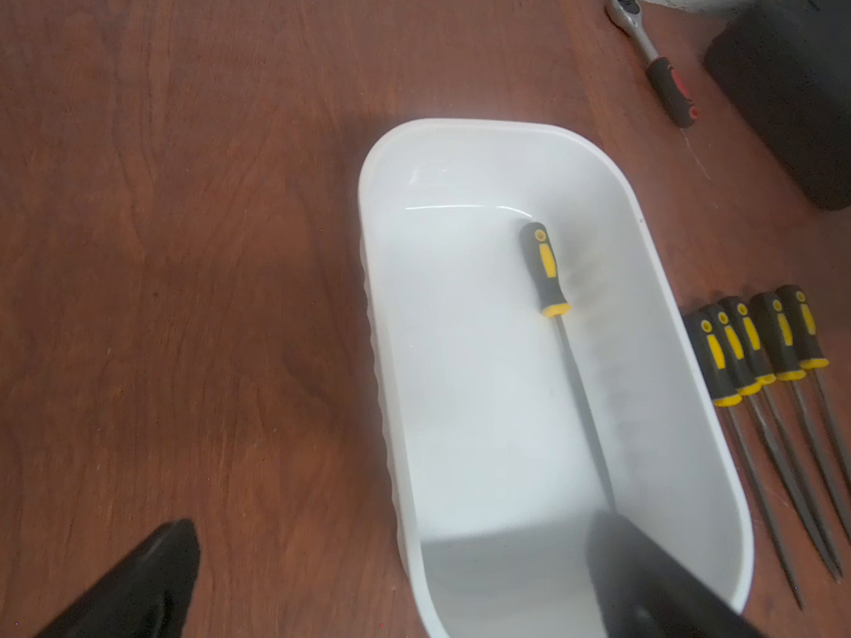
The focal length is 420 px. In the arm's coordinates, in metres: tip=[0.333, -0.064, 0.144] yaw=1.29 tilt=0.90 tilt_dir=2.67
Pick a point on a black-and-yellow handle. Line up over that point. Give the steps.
Black-and-yellow handle: pixel (533, 235)
Spot straight below the gripper: (340, 500)
Error right in the image ≈ 0.125 m
Error up in the image ≈ 0.155 m
Image right, in the arm's axes = (cos(yaw), sin(yaw)) = (cos(1.29), sin(1.29)) = (0.277, 0.961)
Image up, in the arm's axes = (-sin(yaw), cos(yaw)) = (-0.961, 0.277)
Move = error right × image right + error up × image up = 0.125 × (0.277, 0.961) + 0.155 × (-0.961, 0.277) = (-0.114, 0.163) m
Goal = tip + move = (0.333, -0.064) + (-0.114, 0.163) = (0.219, 0.099) m
Length of the move = √((-0.114)² + 0.163²) = 0.199 m
Already lined up (within 0.02 m)? 0.199 ≥ 0.02, so no
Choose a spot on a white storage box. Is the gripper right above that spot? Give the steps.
White storage box: pixel (491, 468)
Spot straight below the gripper: (340, 500)
Error right in the image ≈ 0.085 m
Error up in the image ≈ 0.014 m
Image right, in the arm's axes = (cos(yaw), sin(yaw)) = (cos(1.29), sin(1.29)) = (0.277, 0.961)
Image up, in the arm's axes = (-sin(yaw), cos(yaw)) = (-0.961, 0.277)
Move = error right × image right + error up × image up = 0.085 × (0.277, 0.961) + 0.014 × (-0.961, 0.277) = (0.010, 0.086) m
Goal = tip + move = (0.333, -0.064) + (0.010, 0.086) = (0.343, 0.022) m
Length of the move = √(0.010² + 0.086²) = 0.087 m
Lined up (within 0.02 m)? 0.087 ≥ 0.02, so no
